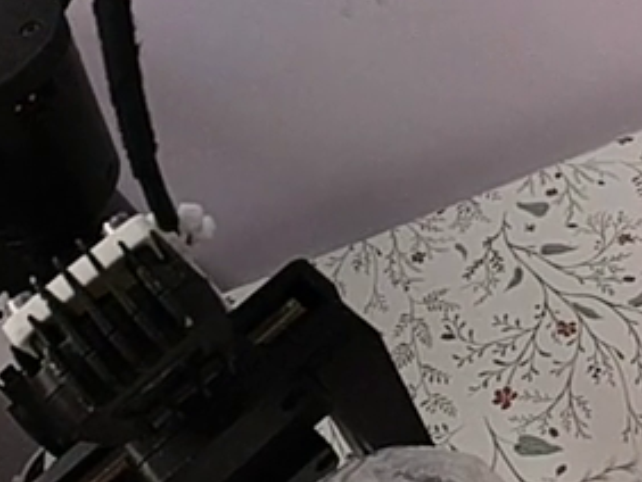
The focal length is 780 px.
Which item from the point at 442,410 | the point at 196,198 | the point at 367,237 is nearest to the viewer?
the point at 442,410

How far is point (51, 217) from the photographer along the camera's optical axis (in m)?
0.21

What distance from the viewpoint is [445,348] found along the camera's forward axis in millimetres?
600

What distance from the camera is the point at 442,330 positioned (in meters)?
0.61

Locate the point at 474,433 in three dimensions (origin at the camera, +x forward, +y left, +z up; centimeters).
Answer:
(53.1, -10.6, -13.7)

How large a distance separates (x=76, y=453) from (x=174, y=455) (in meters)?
0.03

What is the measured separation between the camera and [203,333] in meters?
0.12

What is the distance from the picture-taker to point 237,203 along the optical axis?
0.75m

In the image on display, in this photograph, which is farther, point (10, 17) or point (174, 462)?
point (10, 17)

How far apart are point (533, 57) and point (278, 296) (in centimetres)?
58.5

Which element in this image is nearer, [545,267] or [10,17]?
[10,17]

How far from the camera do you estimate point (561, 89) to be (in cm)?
74.2

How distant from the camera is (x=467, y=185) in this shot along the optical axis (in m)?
0.79

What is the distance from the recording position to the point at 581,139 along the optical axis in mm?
781

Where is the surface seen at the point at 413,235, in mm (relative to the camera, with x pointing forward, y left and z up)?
(714, -85, 5)

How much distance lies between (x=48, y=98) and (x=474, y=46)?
1.859 feet

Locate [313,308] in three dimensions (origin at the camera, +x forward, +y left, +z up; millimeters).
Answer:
(206, 2, -18)

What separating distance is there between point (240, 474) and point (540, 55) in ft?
2.01

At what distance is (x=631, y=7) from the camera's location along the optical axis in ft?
2.29

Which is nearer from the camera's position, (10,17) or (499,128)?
(10,17)

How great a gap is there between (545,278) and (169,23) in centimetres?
38.1

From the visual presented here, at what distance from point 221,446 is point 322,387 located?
29mm

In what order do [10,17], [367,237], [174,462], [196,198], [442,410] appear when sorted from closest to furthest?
1. [174,462]
2. [10,17]
3. [442,410]
4. [196,198]
5. [367,237]
